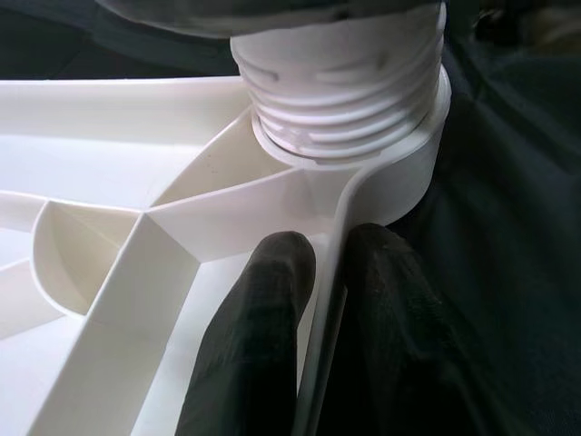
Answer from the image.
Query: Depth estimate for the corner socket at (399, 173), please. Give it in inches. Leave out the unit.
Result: 4.0
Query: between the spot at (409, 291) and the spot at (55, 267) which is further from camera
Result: spot at (55, 267)
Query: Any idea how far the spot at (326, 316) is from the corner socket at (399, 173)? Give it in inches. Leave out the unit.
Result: 1.8
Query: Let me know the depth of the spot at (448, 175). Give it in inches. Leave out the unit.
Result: 5.7
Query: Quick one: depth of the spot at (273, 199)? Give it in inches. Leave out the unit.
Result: 4.5
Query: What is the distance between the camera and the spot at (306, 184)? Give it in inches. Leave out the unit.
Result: 4.2
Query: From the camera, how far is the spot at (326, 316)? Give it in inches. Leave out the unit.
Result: 3.2
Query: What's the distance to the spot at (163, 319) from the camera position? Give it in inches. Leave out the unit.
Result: 5.0
